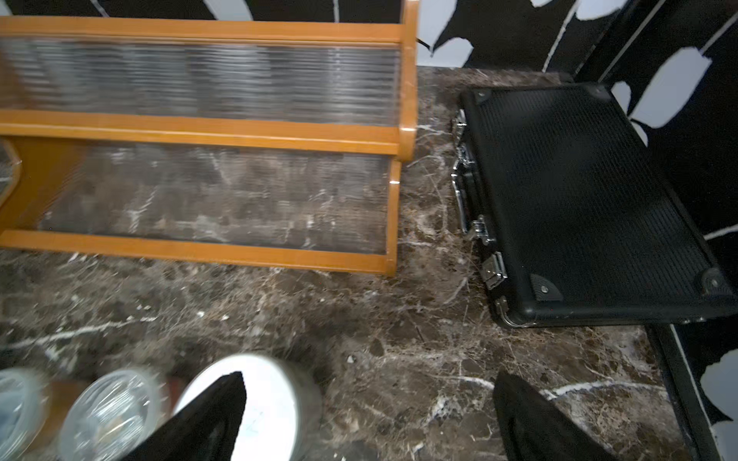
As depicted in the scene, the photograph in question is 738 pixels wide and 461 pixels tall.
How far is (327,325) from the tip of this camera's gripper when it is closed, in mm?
200

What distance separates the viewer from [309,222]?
0.34 meters

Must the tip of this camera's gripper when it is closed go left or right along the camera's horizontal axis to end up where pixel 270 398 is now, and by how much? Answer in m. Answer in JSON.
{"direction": "left", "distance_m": 0.064}

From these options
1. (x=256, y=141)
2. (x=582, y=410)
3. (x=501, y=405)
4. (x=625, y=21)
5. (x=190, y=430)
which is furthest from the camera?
(x=625, y=21)

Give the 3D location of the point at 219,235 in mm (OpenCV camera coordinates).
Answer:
(-188, -2, 333)

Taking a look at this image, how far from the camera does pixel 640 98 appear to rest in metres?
0.40

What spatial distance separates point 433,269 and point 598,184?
0.20 meters

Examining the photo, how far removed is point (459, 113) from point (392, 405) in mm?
341

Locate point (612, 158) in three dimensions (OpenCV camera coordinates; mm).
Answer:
(290, -86, 302)

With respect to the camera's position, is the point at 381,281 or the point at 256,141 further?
the point at 381,281

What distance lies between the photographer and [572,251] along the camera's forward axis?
0.834ft

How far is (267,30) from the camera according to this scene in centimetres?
23.7

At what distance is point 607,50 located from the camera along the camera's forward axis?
442 mm

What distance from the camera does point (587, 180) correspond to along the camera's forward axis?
0.29m

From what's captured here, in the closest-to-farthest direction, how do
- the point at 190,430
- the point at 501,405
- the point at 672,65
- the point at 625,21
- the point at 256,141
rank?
the point at 190,430, the point at 501,405, the point at 256,141, the point at 672,65, the point at 625,21

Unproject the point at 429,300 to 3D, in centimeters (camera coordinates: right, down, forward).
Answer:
(7.4, 6.8, 29.7)

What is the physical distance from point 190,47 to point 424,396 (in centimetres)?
38.1

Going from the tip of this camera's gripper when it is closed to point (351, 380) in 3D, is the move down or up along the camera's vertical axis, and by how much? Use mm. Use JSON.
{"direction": "down", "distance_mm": 87}

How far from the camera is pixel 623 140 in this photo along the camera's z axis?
1.024 ft

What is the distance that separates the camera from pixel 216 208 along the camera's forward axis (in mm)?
351

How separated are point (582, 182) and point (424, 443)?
30.6cm

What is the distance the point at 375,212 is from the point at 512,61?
40.8 centimetres

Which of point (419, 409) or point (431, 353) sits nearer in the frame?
point (419, 409)

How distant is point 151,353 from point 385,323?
9.98 inches

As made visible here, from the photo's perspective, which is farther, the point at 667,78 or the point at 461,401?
the point at 667,78

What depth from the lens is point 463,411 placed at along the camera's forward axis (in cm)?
25.2

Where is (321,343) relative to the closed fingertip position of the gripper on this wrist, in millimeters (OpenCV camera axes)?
(-48, 57, 184)
